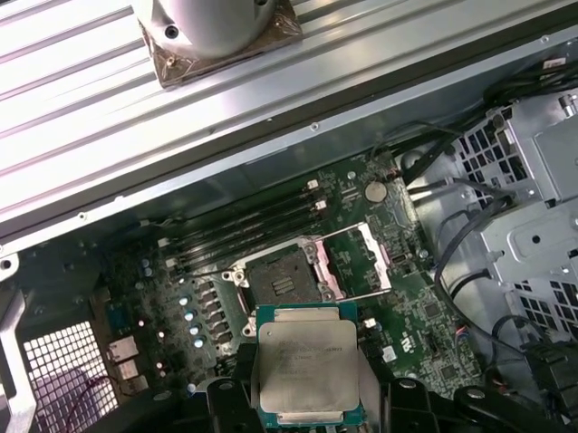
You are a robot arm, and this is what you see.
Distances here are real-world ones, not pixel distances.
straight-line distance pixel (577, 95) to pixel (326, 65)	0.217 metres
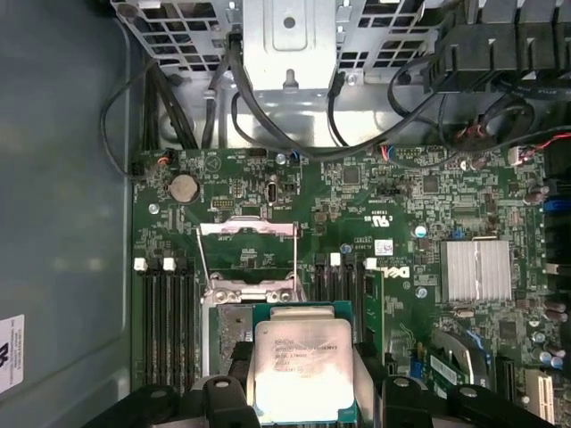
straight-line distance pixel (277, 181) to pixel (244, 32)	0.101 metres
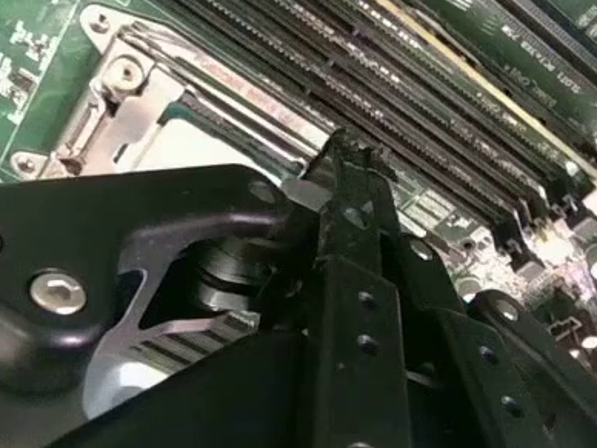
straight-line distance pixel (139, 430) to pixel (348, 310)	0.035 metres
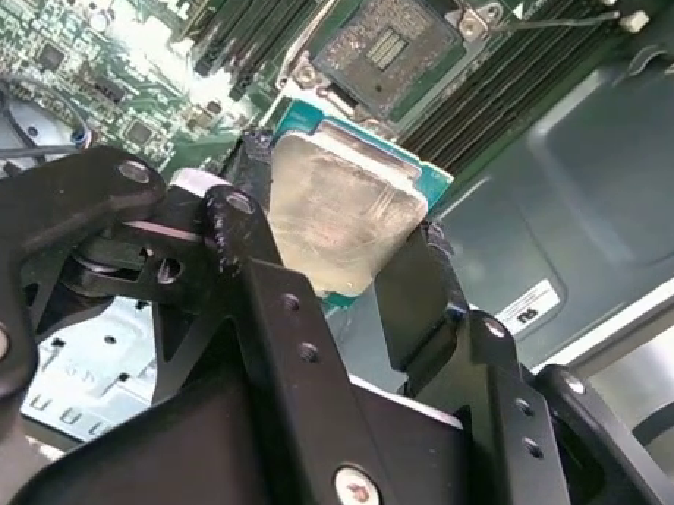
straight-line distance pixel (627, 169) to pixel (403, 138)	0.114 metres
